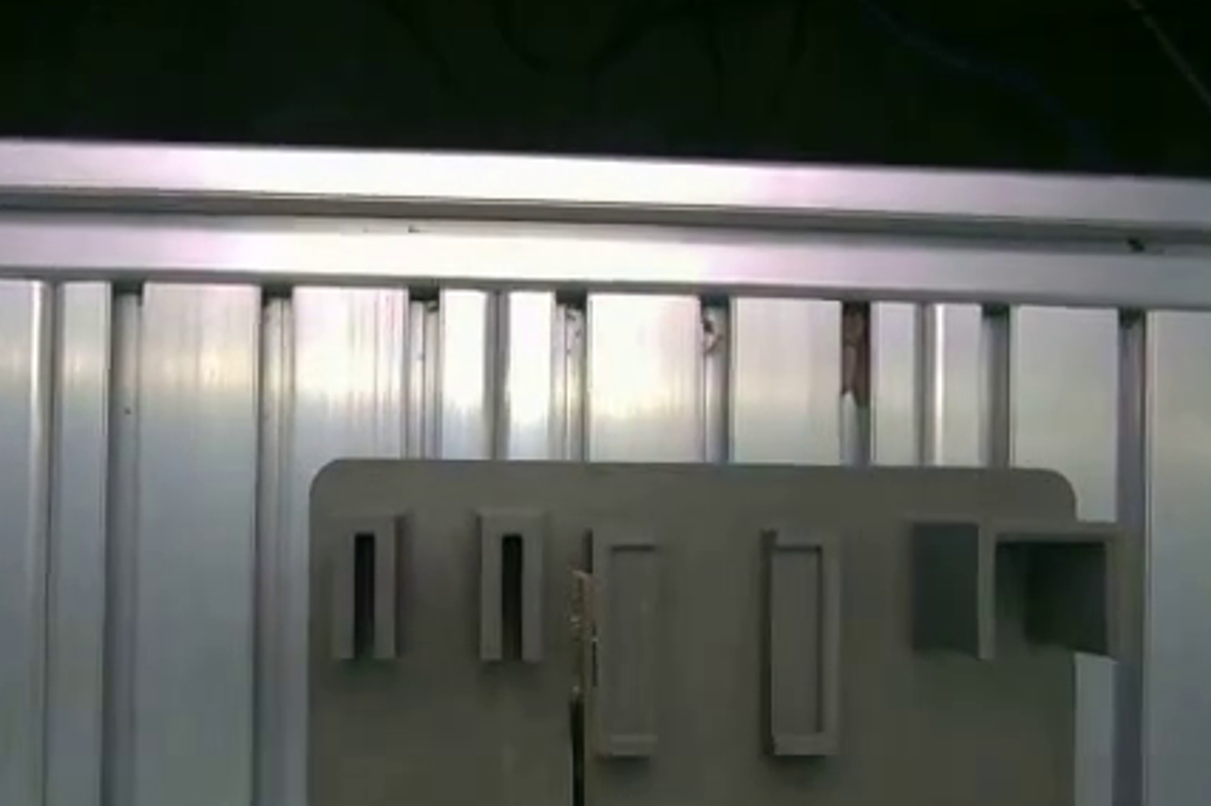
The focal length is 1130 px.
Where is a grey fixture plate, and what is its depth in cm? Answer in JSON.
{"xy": [835, 739], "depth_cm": 29.0}
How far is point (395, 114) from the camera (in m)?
1.146
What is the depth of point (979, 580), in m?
0.266
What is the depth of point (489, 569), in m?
0.279
